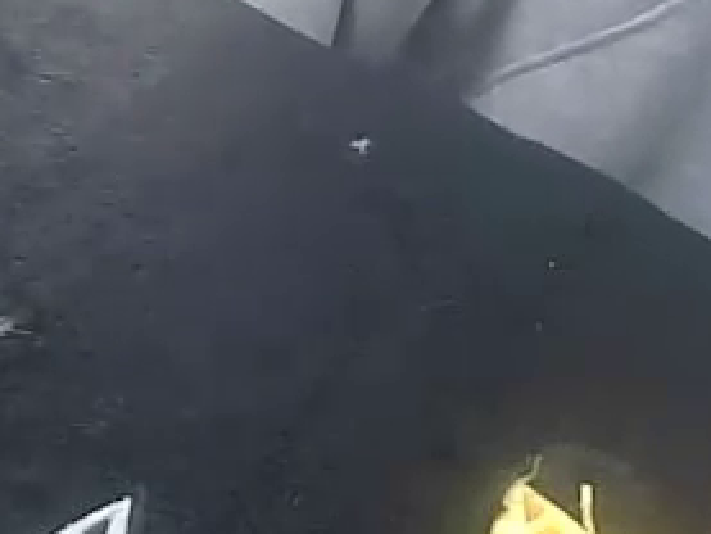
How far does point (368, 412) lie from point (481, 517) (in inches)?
1.58

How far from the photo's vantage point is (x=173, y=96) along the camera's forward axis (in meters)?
0.41

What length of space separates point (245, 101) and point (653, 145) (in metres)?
0.21

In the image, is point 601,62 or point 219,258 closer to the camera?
point 219,258

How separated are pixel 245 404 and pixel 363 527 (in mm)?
45

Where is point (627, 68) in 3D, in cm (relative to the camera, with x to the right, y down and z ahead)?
(11.8, -8.6, 52.5)

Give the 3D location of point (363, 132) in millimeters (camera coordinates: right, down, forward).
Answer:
(3, -50, 437)

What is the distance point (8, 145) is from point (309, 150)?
4.21 inches

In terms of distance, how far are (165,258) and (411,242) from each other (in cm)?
8.9

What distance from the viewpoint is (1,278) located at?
30.6 cm

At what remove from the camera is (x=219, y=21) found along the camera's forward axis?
471mm

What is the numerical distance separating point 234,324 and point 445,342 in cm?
6.5

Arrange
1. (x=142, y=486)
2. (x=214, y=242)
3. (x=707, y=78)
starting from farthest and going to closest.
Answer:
(x=707, y=78) → (x=214, y=242) → (x=142, y=486)

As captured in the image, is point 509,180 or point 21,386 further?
point 509,180

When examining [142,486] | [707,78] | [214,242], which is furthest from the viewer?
[707,78]

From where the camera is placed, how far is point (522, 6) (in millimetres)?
529

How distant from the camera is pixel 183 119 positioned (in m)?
0.40

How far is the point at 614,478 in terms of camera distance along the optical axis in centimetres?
32.8

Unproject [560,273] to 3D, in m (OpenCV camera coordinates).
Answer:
(0.070, 0.002, 0.405)

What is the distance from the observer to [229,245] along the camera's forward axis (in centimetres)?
35.1

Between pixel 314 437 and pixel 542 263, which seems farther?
pixel 542 263

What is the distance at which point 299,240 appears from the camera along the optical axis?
365 millimetres

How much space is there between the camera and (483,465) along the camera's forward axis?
0.31 metres
